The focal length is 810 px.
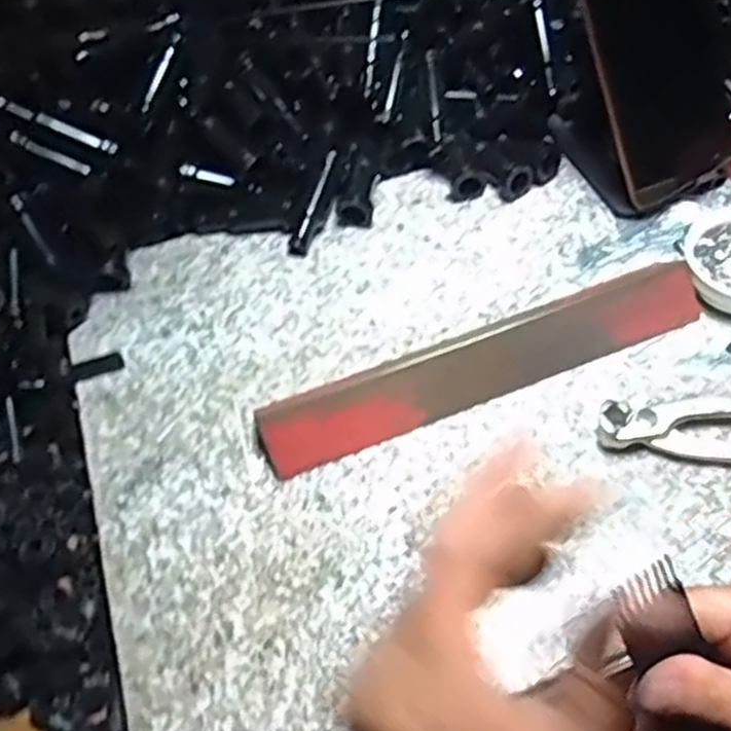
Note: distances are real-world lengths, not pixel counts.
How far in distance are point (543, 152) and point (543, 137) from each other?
1.2cm

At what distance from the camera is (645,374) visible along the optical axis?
1.472 feet

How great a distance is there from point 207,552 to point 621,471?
219 millimetres

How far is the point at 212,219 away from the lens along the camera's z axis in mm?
562

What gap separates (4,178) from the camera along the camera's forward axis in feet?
1.742

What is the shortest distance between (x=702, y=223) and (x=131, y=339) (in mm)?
357

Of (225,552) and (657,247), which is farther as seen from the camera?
(657,247)

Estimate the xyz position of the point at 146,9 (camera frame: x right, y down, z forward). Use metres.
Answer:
(-0.137, -0.229, 0.579)

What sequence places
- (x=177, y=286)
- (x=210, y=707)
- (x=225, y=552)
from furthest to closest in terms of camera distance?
(x=177, y=286) > (x=225, y=552) > (x=210, y=707)

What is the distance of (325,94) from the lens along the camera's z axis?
1.909 ft

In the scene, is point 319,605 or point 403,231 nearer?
point 319,605

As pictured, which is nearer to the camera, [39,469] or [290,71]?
[39,469]

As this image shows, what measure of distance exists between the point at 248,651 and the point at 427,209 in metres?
0.308

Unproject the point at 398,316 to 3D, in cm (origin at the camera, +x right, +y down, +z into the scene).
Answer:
(2.2, -2.9, 50.5)

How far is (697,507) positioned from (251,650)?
23.3 cm

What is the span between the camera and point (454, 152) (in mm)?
565

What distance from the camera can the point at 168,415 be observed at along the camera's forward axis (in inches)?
19.03

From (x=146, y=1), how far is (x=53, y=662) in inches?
16.27

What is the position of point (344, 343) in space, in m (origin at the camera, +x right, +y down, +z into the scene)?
(-0.010, -0.012, 0.496)

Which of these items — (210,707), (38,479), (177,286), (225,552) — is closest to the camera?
(210,707)

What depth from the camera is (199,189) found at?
557 millimetres

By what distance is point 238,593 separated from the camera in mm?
411

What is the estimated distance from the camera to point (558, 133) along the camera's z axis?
579 mm
